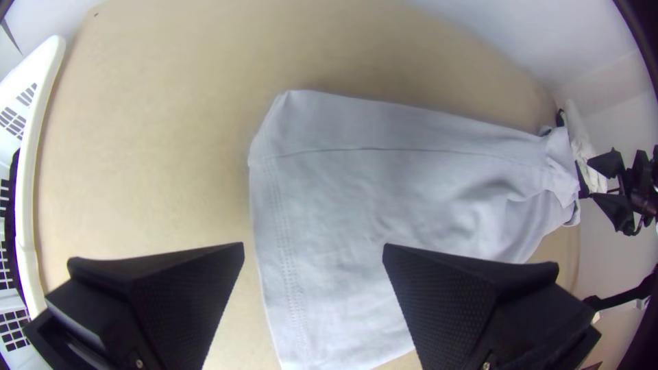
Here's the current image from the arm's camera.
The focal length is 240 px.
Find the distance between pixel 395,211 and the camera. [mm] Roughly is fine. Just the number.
167
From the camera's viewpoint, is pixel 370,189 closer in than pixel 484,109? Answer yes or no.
Yes.
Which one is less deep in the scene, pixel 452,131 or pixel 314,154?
pixel 314,154
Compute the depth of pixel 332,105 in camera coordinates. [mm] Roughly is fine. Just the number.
164
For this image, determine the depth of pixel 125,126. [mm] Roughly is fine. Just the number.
127
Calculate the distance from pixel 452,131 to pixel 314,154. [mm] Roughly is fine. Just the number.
146
